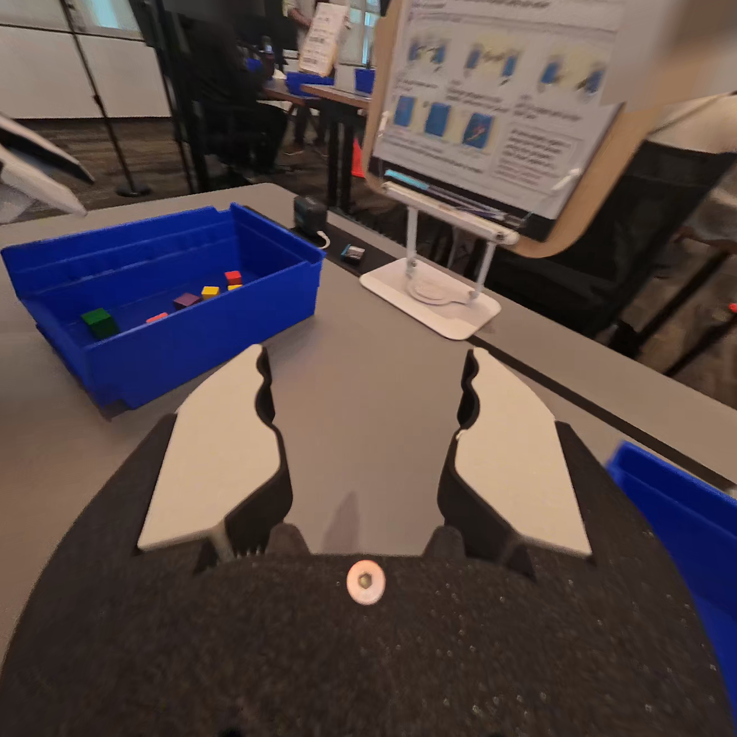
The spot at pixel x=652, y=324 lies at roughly 1.570 m from the camera.
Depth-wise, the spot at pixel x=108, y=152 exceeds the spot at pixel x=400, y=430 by 2.759 m.
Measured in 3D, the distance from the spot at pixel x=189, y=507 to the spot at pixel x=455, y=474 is 0.057 m.
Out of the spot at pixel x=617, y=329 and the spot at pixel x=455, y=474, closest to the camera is the spot at pixel x=455, y=474.
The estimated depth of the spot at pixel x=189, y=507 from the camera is 0.063 m.
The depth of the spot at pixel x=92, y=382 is 0.271 m.
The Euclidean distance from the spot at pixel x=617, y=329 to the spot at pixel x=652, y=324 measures 0.154 m.
